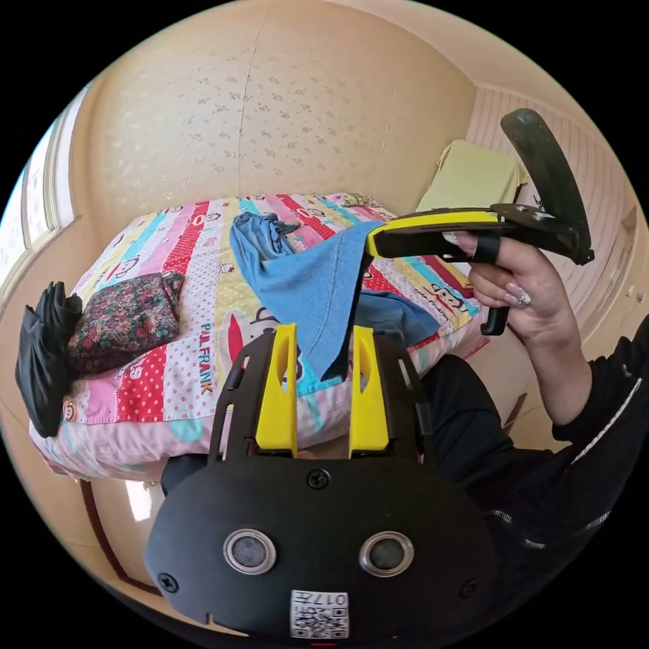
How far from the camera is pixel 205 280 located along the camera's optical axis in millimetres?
437

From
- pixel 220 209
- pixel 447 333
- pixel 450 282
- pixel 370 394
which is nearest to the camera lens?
pixel 370 394

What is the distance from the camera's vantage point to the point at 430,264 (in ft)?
2.517

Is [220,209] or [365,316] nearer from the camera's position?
[365,316]

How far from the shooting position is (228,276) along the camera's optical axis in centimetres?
46.1

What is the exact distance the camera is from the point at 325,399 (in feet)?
1.024

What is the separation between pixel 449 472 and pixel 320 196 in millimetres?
1750

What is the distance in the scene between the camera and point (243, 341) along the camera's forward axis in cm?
33.4

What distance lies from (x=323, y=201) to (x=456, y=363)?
1.394m

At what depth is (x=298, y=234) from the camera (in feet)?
2.435

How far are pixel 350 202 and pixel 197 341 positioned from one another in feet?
4.733

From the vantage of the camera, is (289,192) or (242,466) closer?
(242,466)

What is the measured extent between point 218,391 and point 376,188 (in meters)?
2.021

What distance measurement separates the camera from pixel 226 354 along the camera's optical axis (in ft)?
1.012

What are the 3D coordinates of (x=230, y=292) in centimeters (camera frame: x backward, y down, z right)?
(-42.0, -9.3, -23.1)

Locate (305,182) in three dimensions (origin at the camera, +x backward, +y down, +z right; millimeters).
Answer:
(-1249, -1191, -167)

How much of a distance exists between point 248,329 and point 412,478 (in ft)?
1.191

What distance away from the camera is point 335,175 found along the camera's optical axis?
4.214 feet

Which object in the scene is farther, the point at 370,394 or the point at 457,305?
the point at 457,305

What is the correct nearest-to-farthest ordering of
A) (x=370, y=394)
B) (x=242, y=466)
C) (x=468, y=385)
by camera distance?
(x=242, y=466)
(x=370, y=394)
(x=468, y=385)

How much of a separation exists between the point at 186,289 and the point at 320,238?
549mm

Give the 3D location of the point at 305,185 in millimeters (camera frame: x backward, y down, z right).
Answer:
(-1272, -1174, -168)

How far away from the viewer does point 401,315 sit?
0.423 metres
